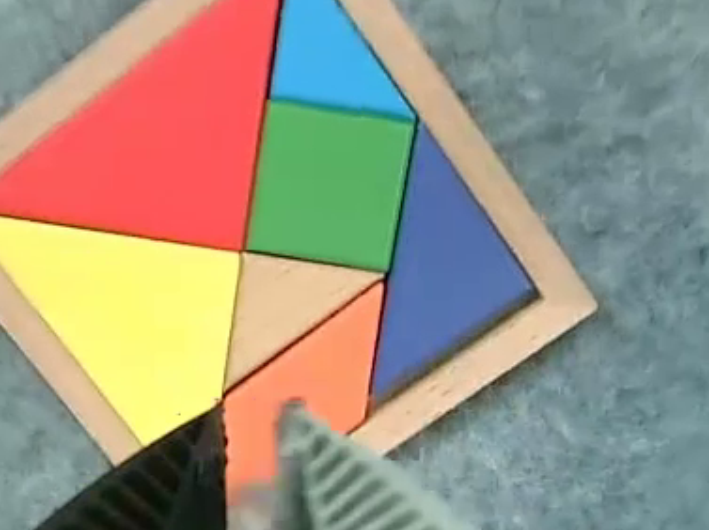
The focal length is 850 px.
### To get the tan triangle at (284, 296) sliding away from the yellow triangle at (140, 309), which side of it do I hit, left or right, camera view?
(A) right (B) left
(B) left

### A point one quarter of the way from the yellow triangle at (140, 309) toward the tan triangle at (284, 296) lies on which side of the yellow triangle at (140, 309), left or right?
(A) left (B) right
(B) right

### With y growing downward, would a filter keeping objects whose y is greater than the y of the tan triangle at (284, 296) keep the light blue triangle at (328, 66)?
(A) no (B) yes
(A) no

